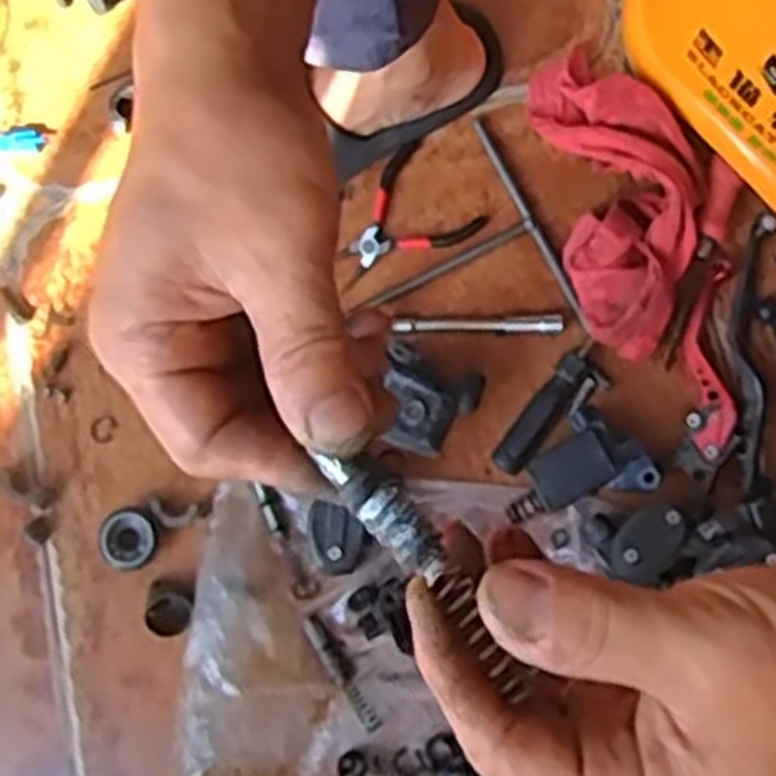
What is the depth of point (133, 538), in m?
0.726
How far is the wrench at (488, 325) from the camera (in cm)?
77.0
